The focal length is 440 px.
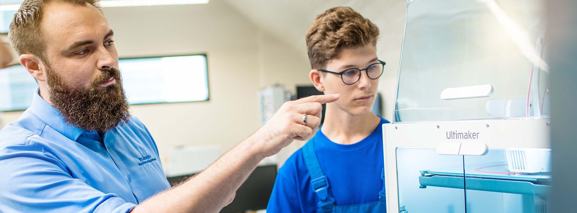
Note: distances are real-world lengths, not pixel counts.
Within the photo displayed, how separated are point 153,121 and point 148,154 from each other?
5603 millimetres

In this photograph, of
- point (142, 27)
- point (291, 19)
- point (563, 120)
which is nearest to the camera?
point (563, 120)

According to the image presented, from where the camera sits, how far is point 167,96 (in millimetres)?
6893

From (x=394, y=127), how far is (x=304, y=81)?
19.6 feet

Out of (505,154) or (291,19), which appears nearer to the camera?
(505,154)

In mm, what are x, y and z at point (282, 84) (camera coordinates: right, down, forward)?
(-96, -346, 6756)

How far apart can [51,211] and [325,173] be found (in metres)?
0.80

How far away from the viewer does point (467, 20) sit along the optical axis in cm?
113

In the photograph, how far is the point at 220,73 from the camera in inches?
274

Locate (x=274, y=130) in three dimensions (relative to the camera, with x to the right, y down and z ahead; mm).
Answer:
(-33, 57, 1017)

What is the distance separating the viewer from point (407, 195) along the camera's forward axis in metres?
1.04

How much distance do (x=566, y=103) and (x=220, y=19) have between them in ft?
22.7

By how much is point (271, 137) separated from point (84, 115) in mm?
607

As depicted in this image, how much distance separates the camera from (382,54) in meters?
3.16

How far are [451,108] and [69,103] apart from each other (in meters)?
1.07

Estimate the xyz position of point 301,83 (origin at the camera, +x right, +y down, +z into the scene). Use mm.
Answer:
(205, -361, 6933)

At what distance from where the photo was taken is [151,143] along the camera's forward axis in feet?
5.38

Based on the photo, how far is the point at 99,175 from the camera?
1192mm

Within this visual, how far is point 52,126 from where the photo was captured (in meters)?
1.24

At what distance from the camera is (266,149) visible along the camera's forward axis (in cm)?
101

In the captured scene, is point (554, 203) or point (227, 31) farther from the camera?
point (227, 31)

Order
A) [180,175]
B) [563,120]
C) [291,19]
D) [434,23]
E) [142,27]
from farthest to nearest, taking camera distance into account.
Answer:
[142,27]
[291,19]
[180,175]
[434,23]
[563,120]
